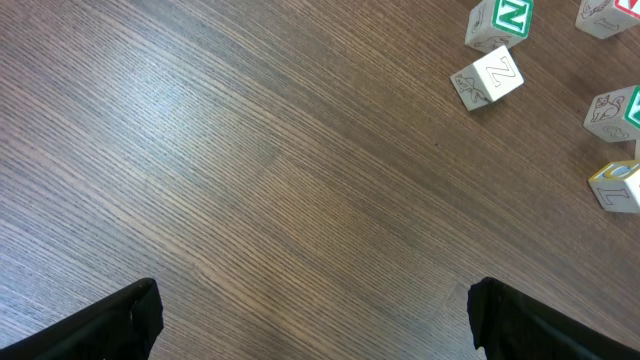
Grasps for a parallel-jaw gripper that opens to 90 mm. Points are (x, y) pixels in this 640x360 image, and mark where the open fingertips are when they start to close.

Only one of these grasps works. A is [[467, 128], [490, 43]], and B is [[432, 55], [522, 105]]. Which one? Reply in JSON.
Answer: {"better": "B", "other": "blocked"}

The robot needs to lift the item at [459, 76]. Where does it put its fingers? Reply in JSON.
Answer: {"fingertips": [[448, 44], [501, 126]]}

